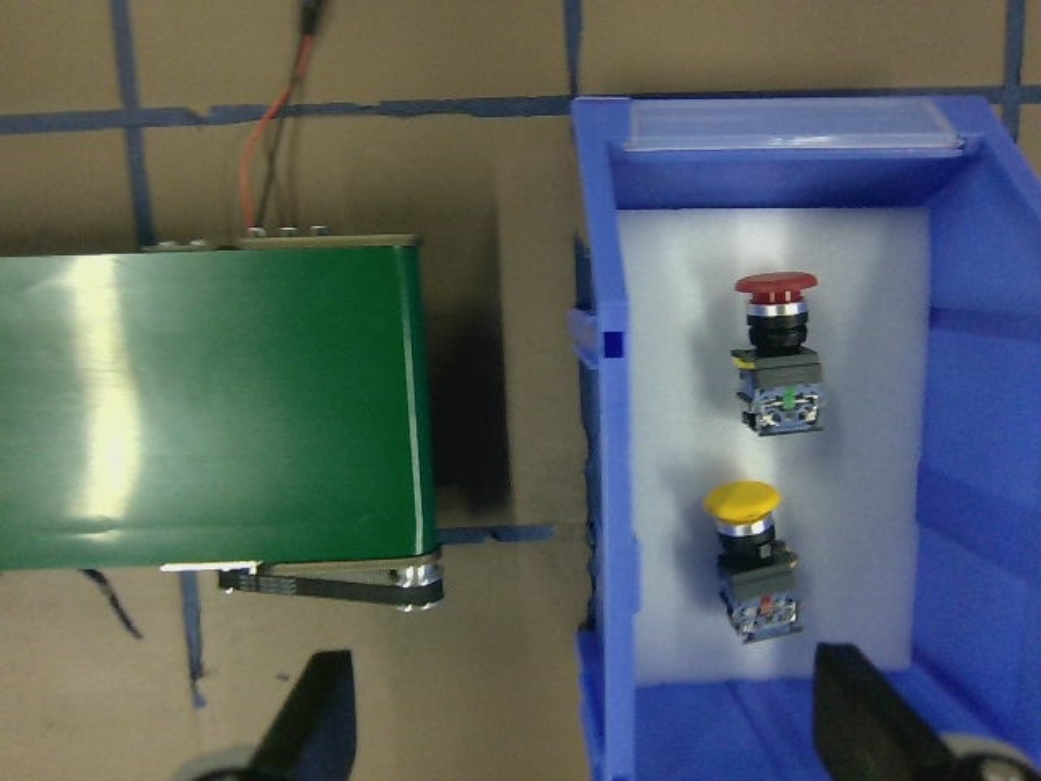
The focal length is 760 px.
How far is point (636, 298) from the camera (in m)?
0.389
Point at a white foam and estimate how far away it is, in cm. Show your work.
Position in the image: (843, 479)
Edge pixels: (773, 211), (791, 674)
Size in pixels = sqrt((791 - 773)^2 + (674 - 211)^2) = 463 px
Physical size ≈ 25.5 cm
Depth = focal length * physical size / size in pixels = 760 * 25.5 / 463 = 41.9 cm
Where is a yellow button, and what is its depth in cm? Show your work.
Position in the image: (739, 503)
Edge pixels: (703, 503), (778, 503)
Size in pixels = 778 - 703 = 75 px
Physical size ≈ 3.7 cm
Depth = focal length * physical size / size in pixels = 760 * 3.7 / 75 = 37.5 cm
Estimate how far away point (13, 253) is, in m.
0.409
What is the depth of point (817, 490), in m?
0.409
